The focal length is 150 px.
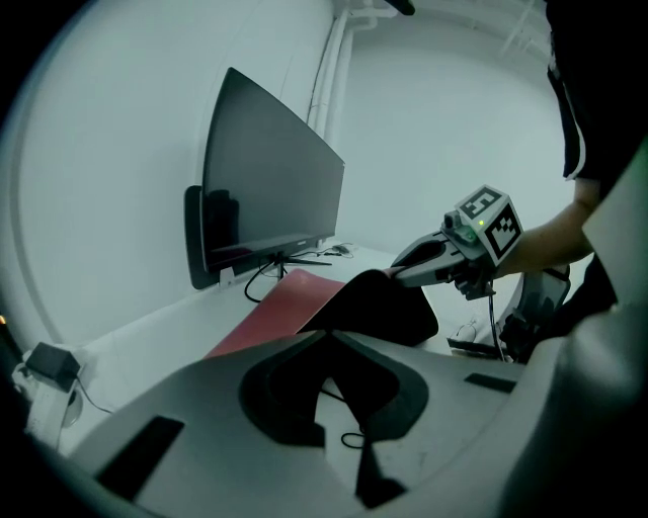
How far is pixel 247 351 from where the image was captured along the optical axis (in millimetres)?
67

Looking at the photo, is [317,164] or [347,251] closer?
[317,164]

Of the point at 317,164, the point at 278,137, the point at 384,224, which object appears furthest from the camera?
the point at 384,224

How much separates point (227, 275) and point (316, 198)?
37.3 cm

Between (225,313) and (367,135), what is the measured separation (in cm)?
118.1

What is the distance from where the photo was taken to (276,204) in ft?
1.148

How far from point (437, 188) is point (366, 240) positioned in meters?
0.589

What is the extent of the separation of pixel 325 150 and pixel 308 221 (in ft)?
0.870

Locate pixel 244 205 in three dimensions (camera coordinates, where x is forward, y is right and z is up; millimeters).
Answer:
(268, -160, 100)

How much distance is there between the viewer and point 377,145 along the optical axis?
2.744 ft

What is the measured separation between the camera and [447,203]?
802 millimetres

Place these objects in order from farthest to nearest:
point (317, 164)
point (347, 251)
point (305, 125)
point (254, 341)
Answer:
point (347, 251)
point (317, 164)
point (305, 125)
point (254, 341)

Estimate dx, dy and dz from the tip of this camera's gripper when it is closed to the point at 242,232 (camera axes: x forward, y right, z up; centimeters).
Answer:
(17.0, -17.7, 10.3)

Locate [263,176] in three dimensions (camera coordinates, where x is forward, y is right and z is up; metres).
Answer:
(0.287, -0.134, 0.170)

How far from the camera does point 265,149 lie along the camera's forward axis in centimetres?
26.6

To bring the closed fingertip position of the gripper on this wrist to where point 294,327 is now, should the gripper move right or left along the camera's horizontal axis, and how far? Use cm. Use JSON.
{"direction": "left", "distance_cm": 7.3}

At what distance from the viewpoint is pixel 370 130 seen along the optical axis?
2.680ft

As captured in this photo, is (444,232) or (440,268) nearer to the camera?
(440,268)

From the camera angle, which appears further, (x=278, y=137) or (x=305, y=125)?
(x=305, y=125)

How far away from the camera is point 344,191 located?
38.97 inches

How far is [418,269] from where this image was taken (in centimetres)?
18.9

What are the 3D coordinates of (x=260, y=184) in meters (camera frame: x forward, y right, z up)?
(0.287, -0.139, 0.152)

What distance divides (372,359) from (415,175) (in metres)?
1.090

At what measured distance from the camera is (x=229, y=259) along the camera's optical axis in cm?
26.4

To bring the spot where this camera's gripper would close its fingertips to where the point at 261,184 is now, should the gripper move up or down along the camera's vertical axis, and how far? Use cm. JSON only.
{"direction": "up", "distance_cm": 20.6}

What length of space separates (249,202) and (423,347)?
471mm

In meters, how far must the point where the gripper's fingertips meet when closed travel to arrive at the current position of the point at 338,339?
0.016
